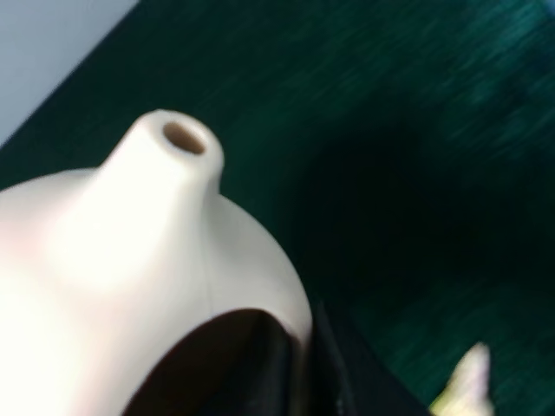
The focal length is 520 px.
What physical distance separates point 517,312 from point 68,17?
263 mm

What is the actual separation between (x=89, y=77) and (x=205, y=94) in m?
0.064

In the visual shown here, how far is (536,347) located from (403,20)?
0.172 m

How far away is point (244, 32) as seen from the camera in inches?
10.93

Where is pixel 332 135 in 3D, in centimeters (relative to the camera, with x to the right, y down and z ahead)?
(2.4, -3.9, 26.6)

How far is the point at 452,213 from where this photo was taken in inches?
10.06

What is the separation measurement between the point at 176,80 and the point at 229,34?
37mm

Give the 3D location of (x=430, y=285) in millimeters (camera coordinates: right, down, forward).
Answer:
(69, 34, 250)

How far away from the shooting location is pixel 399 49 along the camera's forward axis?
0.272 metres

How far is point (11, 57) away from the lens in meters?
0.269

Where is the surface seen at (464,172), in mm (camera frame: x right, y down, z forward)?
(87, -19, 259)

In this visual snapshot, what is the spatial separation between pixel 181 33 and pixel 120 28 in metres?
0.034

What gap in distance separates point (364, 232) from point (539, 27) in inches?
5.39

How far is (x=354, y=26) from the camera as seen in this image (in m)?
0.275

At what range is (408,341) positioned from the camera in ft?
0.811

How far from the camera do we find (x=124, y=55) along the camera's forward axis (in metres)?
0.281

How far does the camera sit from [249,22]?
0.278 meters

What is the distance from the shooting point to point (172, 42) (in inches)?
11.01
